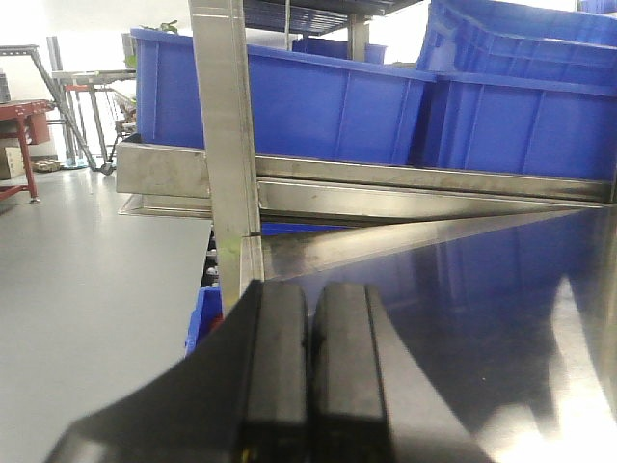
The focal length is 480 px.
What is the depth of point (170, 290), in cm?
176.4
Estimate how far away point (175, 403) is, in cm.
6.8
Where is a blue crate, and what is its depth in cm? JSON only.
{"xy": [494, 122], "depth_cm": 72.9}
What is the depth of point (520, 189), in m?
0.732
